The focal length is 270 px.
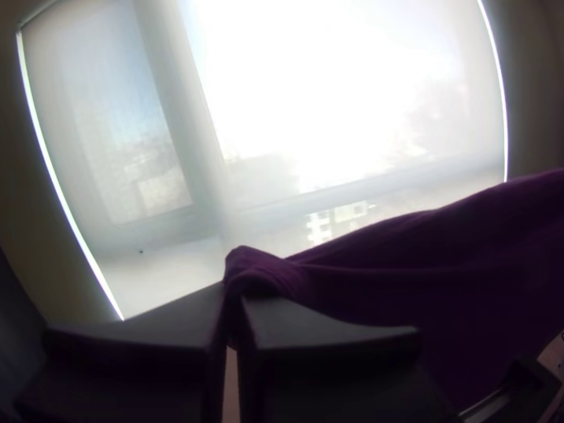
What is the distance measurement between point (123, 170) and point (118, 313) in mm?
683

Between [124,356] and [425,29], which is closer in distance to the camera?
[124,356]

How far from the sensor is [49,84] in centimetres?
65.1

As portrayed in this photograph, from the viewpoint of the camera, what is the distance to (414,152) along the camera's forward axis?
898mm

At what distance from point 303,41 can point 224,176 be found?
0.515 m

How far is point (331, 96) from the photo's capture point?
805 mm

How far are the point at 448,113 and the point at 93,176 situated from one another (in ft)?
4.438

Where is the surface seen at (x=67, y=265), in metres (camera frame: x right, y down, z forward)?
(-0.938, 0.243, 0.909)

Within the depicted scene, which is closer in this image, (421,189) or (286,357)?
(286,357)

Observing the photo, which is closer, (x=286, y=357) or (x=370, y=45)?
(x=286, y=357)

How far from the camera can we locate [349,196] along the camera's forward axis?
3.053ft

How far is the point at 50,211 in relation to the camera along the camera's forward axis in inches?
32.22

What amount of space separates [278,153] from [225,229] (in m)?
0.319

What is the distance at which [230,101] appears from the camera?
30.70 inches

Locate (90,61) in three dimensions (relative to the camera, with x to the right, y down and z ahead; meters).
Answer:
(-0.628, -0.536, 0.658)

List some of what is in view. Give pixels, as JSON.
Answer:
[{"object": "t-shirt", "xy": [470, 267]}]

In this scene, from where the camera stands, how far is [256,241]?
951 mm

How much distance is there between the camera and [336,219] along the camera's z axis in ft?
3.127
